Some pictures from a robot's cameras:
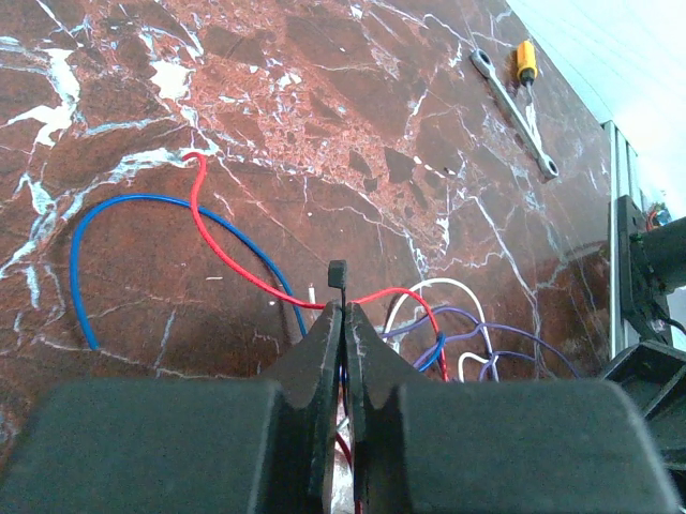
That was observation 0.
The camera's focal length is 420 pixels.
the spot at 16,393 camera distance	10 centimeters
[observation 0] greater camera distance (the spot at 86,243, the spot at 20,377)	the spot at 86,243
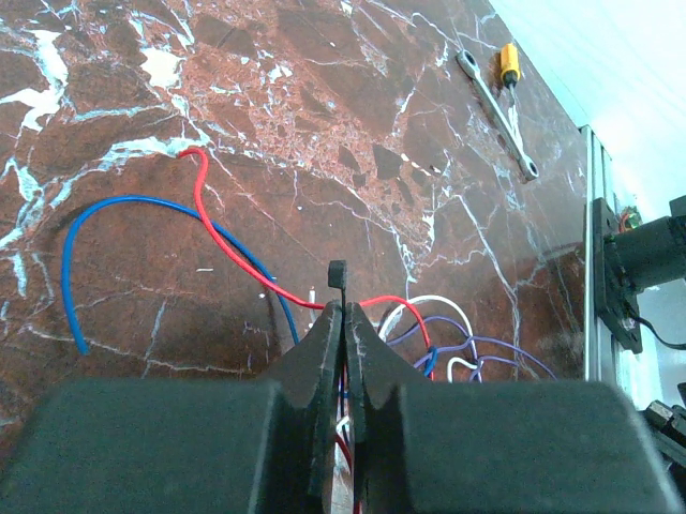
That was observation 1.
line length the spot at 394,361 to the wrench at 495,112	36 centimeters
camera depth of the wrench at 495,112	39 centimeters
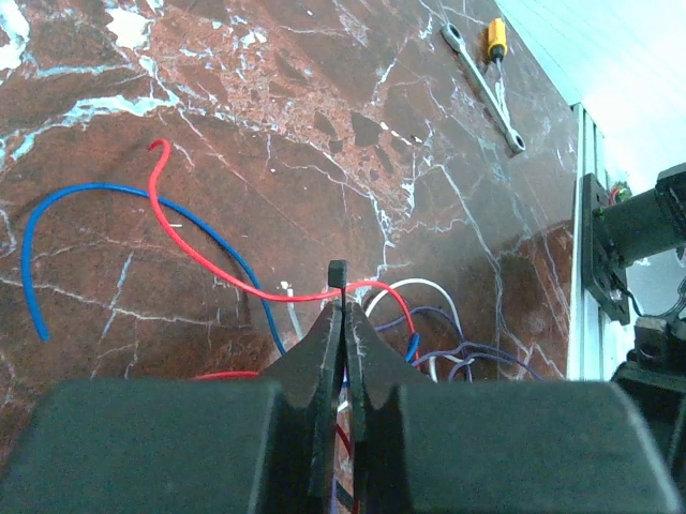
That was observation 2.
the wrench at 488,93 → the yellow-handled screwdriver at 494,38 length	11 centimeters
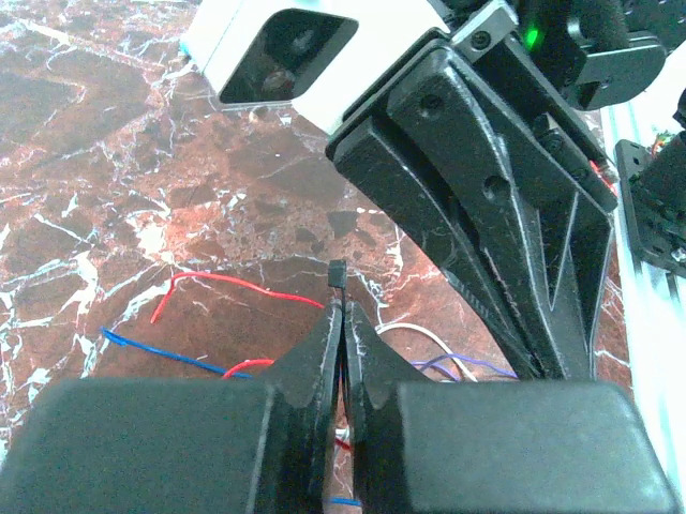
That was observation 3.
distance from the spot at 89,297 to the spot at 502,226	21 centimeters
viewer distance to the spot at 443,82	12 centimeters
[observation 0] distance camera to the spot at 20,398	10 centimeters
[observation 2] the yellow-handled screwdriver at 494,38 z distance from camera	44 centimeters
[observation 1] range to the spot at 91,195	13 centimeters
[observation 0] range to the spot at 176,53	18 centimeters
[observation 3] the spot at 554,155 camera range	15 centimeters
